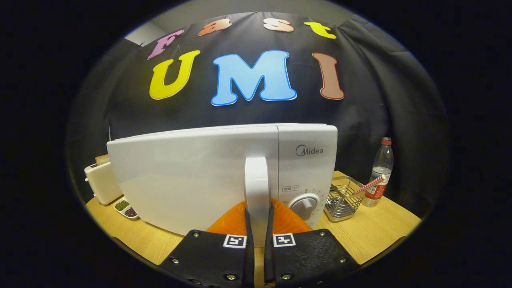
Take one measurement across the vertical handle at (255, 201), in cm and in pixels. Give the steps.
True span ≈ 2.1 cm
Opposite edges: (245, 202), (270, 201)
Span in the image = √((270 - 245)² + (202 - 201)²) = 25 px
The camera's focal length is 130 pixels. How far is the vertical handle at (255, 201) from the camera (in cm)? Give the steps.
Distance = focal length · true span / span in the image = 130 · 2.1 / 25 = 10.9 cm
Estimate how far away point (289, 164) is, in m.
0.131
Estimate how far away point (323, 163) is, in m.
0.134
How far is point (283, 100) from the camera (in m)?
0.452
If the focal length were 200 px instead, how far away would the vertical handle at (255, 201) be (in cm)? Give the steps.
Distance = focal length · true span / span in the image = 200 · 2.1 / 25 = 16.8 cm
